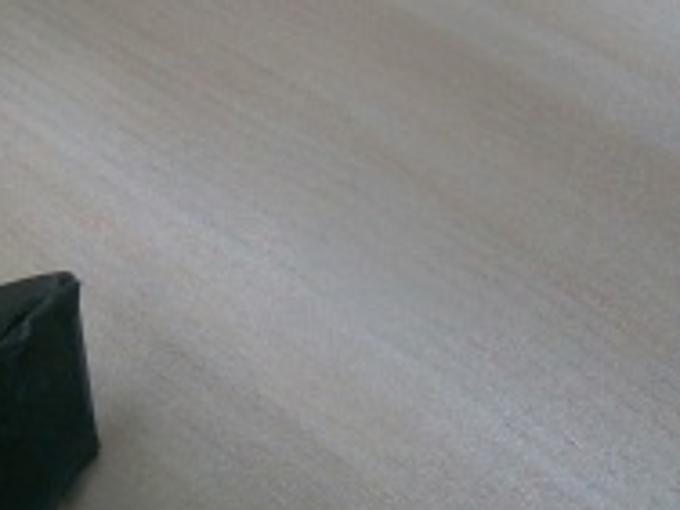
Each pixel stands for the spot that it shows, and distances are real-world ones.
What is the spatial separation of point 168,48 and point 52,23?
0.80 inches

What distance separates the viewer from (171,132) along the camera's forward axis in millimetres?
121

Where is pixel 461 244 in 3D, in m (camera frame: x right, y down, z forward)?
(0.017, -0.002, 0.110)

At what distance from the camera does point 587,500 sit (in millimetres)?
94

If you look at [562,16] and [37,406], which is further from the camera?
[562,16]

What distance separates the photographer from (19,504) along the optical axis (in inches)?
2.87

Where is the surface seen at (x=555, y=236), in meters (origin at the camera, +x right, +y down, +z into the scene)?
(0.031, -0.003, 0.110)

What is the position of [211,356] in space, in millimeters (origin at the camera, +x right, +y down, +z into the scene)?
(-17, 13, 105)

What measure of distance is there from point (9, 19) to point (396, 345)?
8.5 centimetres

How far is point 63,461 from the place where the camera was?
3.15 inches

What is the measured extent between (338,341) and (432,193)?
0.085ft

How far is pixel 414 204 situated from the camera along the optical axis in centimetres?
11.3

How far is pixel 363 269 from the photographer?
0.358ft

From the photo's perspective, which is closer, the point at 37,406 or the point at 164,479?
the point at 37,406

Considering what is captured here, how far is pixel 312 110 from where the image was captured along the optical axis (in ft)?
0.397

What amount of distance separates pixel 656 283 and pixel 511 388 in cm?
2.6

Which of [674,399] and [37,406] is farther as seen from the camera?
[674,399]

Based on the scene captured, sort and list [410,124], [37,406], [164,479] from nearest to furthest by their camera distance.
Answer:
[37,406]
[164,479]
[410,124]

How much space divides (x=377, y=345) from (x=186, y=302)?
27 mm

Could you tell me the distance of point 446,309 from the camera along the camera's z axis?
0.106 metres

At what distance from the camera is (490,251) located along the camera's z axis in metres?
0.109

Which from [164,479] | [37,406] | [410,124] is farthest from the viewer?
[410,124]
